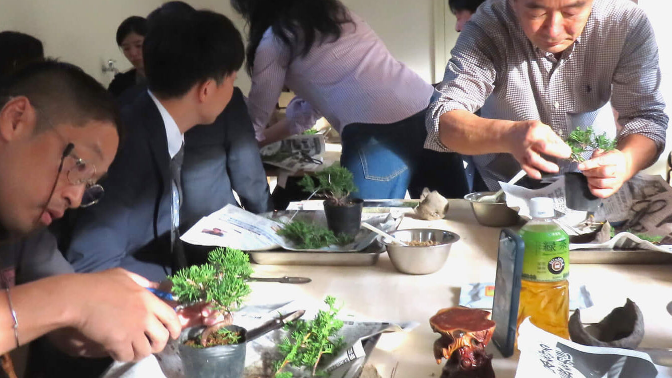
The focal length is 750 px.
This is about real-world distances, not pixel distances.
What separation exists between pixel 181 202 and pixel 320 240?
70 cm

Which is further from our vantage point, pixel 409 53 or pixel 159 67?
pixel 409 53

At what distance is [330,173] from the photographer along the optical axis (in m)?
2.03

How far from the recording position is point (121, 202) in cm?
204

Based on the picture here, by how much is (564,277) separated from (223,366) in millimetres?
567

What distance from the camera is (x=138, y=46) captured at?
14.9 feet

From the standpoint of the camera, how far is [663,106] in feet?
7.60

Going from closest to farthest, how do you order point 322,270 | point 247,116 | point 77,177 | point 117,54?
point 77,177 → point 322,270 → point 247,116 → point 117,54

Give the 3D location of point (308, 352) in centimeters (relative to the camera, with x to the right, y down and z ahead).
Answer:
(-4, 26, 118)

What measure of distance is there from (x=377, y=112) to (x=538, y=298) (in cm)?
191

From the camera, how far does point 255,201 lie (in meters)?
2.73

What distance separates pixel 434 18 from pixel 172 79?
4297mm

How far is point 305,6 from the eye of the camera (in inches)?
120

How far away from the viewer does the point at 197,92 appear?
91.9 inches

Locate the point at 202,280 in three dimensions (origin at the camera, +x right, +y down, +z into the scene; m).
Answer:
(-0.21, 0.14, 1.17)

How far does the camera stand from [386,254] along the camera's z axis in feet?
6.23

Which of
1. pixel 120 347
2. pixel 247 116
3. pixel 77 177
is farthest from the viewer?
pixel 247 116

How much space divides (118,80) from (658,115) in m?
3.04

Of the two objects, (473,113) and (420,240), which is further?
(473,113)

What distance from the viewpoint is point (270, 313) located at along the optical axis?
4.52 feet

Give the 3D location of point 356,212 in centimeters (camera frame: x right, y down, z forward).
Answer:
(5, 6, 195)

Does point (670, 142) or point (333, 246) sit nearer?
point (333, 246)

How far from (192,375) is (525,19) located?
1587mm
